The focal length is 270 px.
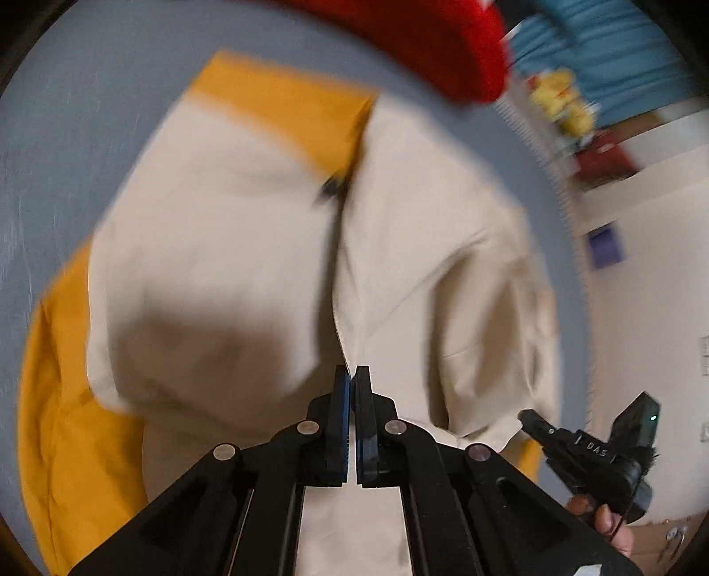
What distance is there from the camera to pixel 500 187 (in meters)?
0.44

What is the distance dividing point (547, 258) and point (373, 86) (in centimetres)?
51.9

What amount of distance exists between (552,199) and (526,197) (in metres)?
0.45

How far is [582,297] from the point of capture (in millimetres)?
723

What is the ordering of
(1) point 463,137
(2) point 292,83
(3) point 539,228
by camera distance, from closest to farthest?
(2) point 292,83 < (1) point 463,137 < (3) point 539,228

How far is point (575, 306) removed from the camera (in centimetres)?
60.5

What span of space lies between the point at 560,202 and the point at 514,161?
56.9 centimetres

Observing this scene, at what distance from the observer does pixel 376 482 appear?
6.4cm

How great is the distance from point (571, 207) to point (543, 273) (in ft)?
2.83

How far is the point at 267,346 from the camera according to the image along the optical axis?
0.434 ft

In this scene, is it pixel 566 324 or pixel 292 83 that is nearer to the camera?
pixel 292 83

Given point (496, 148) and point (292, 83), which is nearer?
point (292, 83)

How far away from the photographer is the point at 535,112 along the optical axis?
28.19 inches

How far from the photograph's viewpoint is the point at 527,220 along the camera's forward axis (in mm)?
479

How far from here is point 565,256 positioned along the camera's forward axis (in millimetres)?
648

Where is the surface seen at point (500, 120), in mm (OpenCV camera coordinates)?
(513, -614, 673)

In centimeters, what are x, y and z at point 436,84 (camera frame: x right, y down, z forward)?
(17.6, -44.6, 41.1)
